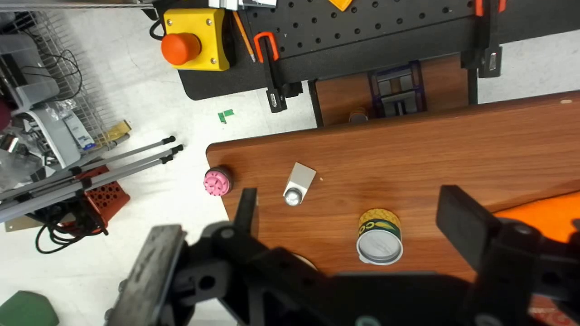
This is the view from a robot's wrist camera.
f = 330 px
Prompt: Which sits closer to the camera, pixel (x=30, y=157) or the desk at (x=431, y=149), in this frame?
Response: The desk at (x=431, y=149).

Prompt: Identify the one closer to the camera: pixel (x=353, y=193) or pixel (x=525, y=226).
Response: Pixel (x=525, y=226).

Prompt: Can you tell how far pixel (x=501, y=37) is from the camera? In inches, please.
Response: Approx. 15.7 inches.

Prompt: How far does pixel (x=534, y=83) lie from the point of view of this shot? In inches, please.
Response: Approx. 42.1 inches.

